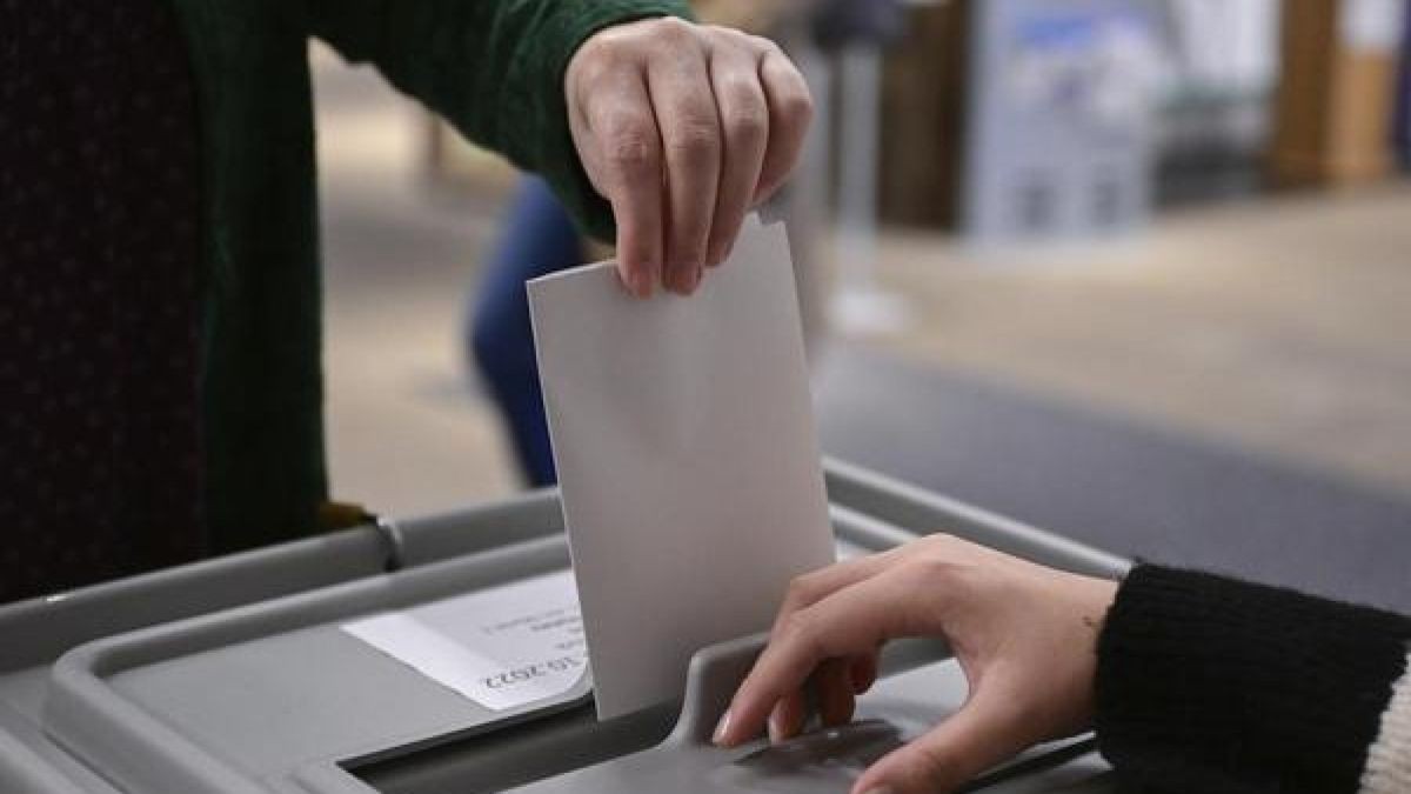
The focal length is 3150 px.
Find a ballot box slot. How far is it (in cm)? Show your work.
Location: (515, 753)
Opposite edges: (348, 773), (673, 722)
Apparent span = sqrt((673 - 348)^2 + (773 - 722)^2) = 329 px
Real span ≈ 13.0 cm
Distance = focal length * real span / apparent span = 3150 * 13.0 / 329 = 124.5 cm
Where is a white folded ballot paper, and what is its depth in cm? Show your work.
Location: (682, 459)
Opposite edges: (673, 696), (749, 222)
Apparent span = sqrt((749 - 673)^2 + (696 - 222)^2) = 480 px
Real span ≈ 19.0 cm
Distance = focal length * real span / apparent span = 3150 * 19.0 / 480 = 124.7 cm
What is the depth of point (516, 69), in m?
1.436
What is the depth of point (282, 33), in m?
1.534
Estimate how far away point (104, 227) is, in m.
1.457
